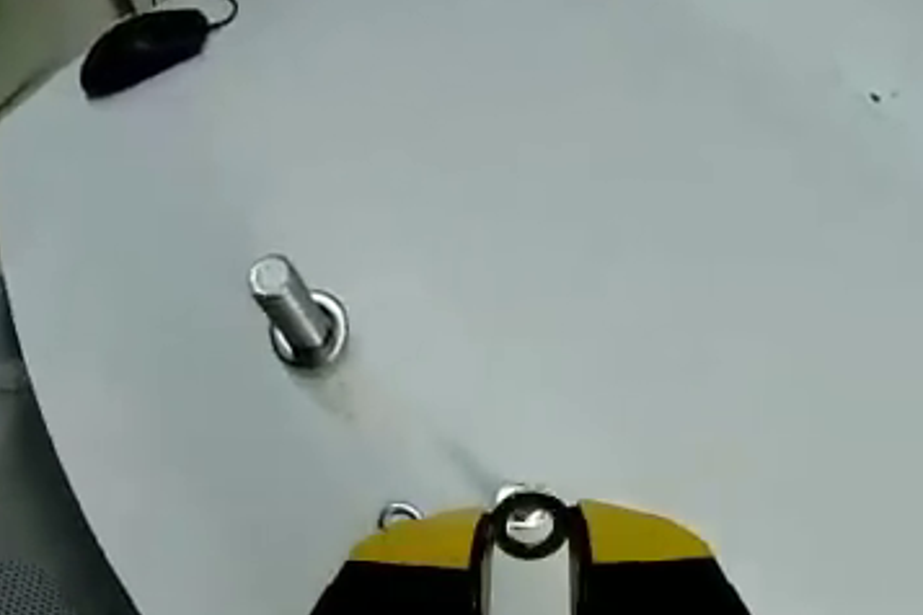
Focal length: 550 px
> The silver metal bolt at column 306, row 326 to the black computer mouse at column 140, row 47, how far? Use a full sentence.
The 3D distance between the silver metal bolt at column 306, row 326 and the black computer mouse at column 140, row 47 comes to 284 millimetres.
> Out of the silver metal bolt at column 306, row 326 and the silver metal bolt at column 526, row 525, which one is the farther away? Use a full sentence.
Of the silver metal bolt at column 306, row 326 and the silver metal bolt at column 526, row 525, the one with the larger depth is the silver metal bolt at column 306, row 326.
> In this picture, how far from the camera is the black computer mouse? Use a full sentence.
The estimated depth of the black computer mouse from the camera is 308 millimetres.
